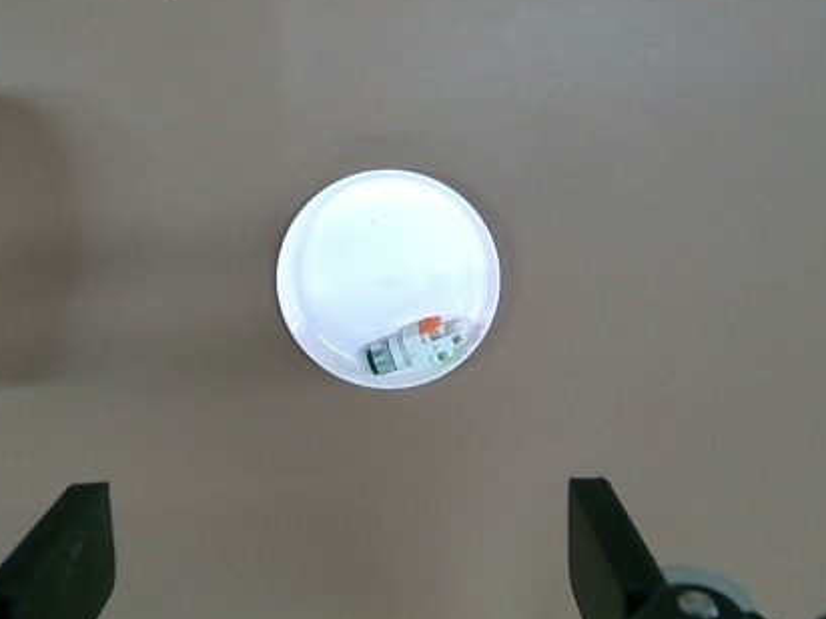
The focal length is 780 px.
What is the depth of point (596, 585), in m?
0.131
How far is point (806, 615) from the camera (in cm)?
69.0
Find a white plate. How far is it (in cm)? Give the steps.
Pixel: (383, 251)
Edges: (277, 279), (498, 279)
Size in the image = 498 - 277 = 221 px
Real size ~ 18.3 cm
Depth = focal length * real size / size in the image = 780 * 18.3 / 221 = 64.6 cm
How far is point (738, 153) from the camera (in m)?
0.639
